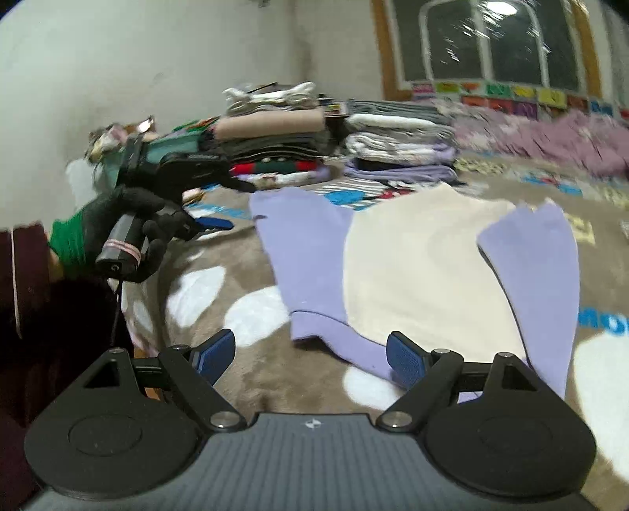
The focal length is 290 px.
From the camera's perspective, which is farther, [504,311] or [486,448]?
[504,311]

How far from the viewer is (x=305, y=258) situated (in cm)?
29.8

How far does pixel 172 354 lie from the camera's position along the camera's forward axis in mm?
85

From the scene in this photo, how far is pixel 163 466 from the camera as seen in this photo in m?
0.038

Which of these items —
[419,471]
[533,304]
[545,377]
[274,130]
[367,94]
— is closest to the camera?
[419,471]

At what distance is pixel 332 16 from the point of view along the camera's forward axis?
5.559 feet

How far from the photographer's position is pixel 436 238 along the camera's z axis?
0.970ft

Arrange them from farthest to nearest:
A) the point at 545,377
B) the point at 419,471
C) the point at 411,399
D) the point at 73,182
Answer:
the point at 73,182
the point at 545,377
the point at 411,399
the point at 419,471

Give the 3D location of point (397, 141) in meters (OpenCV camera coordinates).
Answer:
(0.196, -0.282, 0.605)

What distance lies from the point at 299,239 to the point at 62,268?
0.274 meters

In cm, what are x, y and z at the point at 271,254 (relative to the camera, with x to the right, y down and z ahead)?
(-4.2, -1.3, 31.6)

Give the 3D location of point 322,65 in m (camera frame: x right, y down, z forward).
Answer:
(0.094, -1.635, 1.989)

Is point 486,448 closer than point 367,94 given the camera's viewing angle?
Yes

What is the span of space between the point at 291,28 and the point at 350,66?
0.668 metres

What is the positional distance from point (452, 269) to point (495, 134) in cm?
135.2

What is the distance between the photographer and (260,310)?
24.4 centimetres

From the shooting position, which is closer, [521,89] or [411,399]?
[411,399]

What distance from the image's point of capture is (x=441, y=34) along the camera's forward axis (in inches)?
50.83

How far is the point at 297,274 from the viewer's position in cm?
27.4

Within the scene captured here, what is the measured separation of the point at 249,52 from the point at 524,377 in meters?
2.342

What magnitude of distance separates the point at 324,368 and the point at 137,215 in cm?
24.0

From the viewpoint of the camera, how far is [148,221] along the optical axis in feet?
0.885

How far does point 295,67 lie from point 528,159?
1914mm
